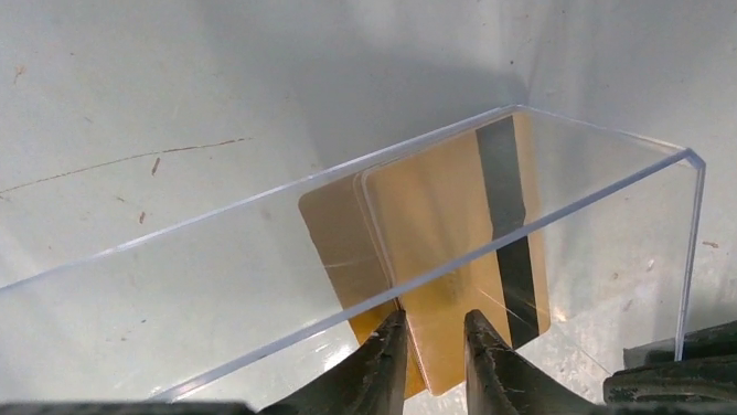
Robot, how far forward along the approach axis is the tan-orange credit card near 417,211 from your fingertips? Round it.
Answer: 2 centimeters
